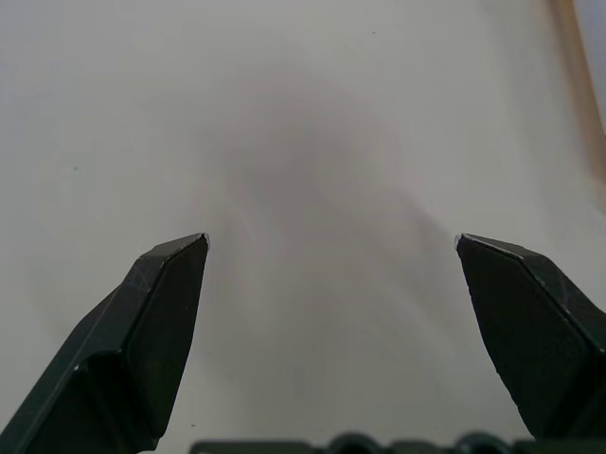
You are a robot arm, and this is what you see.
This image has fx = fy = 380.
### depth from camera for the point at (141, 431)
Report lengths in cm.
6.8 cm.

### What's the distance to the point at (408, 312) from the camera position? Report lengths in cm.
12.2 cm.

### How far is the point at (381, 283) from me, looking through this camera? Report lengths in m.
0.129 m.

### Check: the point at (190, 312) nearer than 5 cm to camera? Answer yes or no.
No.

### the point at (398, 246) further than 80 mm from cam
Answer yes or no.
Yes.

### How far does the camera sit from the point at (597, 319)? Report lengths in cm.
6.2 cm.

